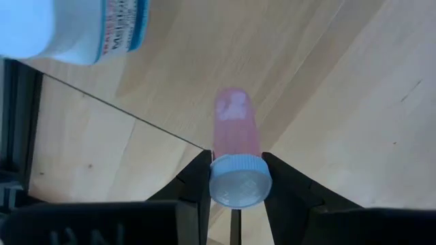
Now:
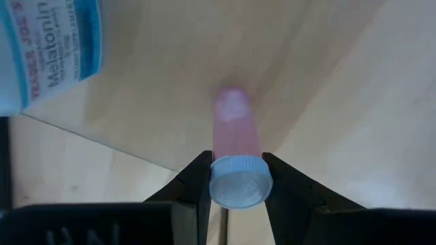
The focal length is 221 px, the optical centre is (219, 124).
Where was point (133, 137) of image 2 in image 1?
[160, 110]
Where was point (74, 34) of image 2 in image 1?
[134, 10]
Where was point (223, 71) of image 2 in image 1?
[245, 54]
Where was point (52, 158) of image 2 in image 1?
[73, 135]
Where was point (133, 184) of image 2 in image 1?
[146, 165]
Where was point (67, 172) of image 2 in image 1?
[85, 150]
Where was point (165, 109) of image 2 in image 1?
[192, 85]
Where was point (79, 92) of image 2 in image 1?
[119, 65]
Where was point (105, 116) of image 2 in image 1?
[138, 89]
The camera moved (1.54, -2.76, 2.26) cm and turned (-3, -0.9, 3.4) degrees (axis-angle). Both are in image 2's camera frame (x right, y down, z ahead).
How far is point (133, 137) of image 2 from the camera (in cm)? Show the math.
Match in image 1: (160, 110)
Lens distortion: small
With the camera's turn undone = (160, 110) rotated by (3, 0.9, -3.4) degrees = (162, 102)
Disparity in y = 102 − 137 = -35 px
Pixels from centre = 102 − 124 = -22 px
Depth = (focal length × move down − pixels from centre × move ahead) / disparity = (221 × (-2.76) − (-22) × 2.26) / (-35) = (-609.96 − (-49.72)) / (-35) = -560.24 / (-35) = 16.0 cm
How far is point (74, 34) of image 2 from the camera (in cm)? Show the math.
Match in image 1: (134, 10)
Lens distortion: small
With the camera's turn undone = (134, 10) rotated by (3, 0.9, -3.4) degrees = (129, 1)
Disparity in x = 129 − 74 = 55 px
Pixels from centre = 129 − 219 = -90 px
Depth = (focal length × move right − pixels from centre × move ahead) / disparity = (221 × 1.54 − (-90) × 2.26) / 55 = (340.34 − (-203.4)) / 55 = 543.74 / 55 = 9.9 cm
